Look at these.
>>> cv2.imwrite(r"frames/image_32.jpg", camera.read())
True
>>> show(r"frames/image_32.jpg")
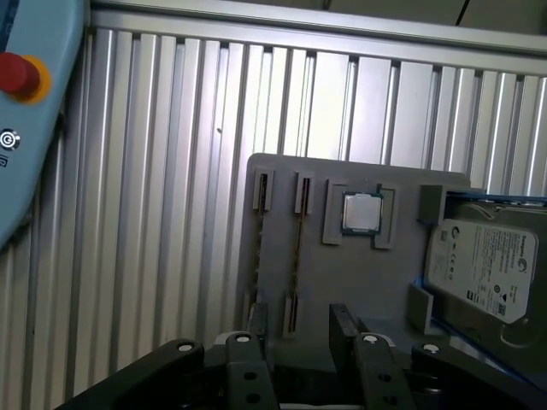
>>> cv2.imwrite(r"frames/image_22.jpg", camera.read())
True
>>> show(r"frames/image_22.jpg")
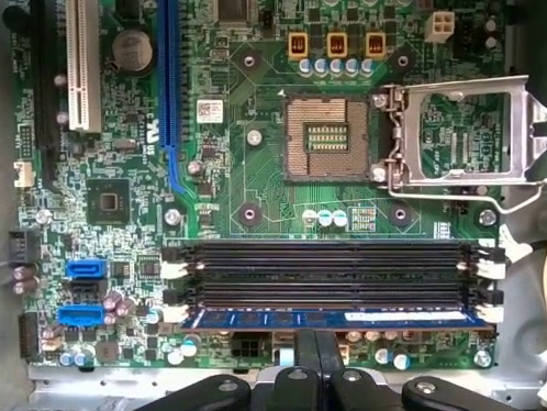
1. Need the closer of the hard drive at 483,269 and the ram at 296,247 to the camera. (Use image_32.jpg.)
hard drive
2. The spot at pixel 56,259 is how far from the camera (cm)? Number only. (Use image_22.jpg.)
22
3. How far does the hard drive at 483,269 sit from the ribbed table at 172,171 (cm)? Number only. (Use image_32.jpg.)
26
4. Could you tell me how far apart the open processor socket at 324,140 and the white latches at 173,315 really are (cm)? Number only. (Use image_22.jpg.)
11
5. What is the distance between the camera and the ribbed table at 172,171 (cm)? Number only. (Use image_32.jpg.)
31
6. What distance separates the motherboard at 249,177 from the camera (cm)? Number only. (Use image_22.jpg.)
22
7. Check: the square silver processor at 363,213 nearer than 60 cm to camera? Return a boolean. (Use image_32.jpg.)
True
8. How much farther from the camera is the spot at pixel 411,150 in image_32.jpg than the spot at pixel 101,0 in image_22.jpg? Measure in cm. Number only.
10
